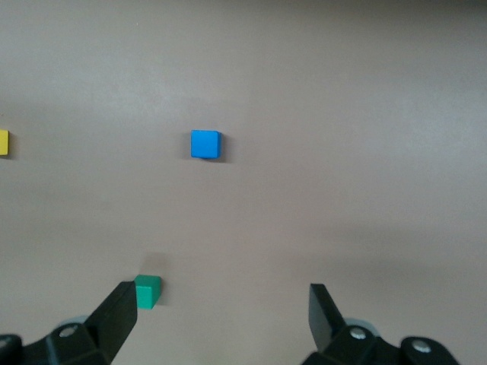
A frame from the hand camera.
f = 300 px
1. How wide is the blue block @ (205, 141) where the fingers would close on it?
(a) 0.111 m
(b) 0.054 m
b
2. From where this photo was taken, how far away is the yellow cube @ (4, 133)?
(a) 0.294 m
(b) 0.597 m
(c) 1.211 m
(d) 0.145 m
b
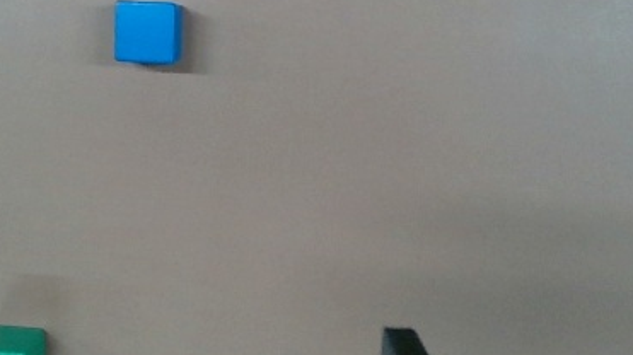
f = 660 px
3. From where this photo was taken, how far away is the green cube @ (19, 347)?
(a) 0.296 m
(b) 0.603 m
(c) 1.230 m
b
